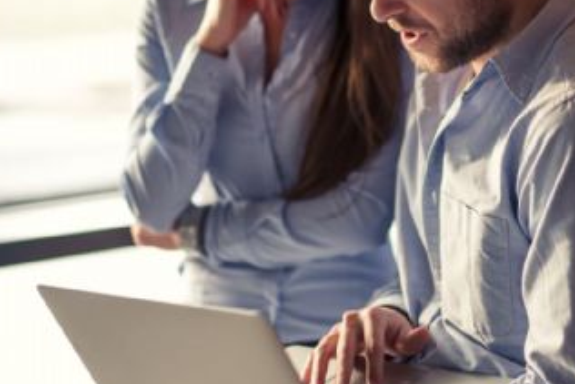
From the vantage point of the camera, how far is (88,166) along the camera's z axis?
133 inches

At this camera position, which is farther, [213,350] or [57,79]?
[57,79]

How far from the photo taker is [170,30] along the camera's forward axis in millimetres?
2111

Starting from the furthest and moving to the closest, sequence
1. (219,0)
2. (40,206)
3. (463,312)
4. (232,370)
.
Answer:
(40,206) → (219,0) → (463,312) → (232,370)

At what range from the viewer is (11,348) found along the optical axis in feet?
11.3

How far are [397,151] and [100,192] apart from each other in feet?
4.83

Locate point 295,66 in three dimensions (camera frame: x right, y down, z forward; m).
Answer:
(0.01, -0.19, 2.04)

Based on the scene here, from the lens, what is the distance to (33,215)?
3185mm

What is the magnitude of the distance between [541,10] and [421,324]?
0.41m

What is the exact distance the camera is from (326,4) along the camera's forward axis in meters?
2.07

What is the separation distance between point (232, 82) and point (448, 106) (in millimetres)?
496

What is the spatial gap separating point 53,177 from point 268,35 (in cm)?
141

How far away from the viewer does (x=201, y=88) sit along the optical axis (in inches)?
77.4

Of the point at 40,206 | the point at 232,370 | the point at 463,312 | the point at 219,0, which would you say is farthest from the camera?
the point at 40,206

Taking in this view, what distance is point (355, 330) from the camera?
156 cm

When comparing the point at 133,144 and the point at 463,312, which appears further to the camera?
the point at 133,144

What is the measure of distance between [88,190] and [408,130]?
1.73m

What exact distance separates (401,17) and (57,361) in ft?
7.34

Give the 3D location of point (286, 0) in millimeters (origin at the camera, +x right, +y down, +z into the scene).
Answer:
(-2, -289, 2050)

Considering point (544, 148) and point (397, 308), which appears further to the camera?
point (397, 308)

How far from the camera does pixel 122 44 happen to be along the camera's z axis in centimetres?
344

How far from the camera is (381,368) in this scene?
1.52m

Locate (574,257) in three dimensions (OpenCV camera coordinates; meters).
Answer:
(0.27, 0.06, 1.26)
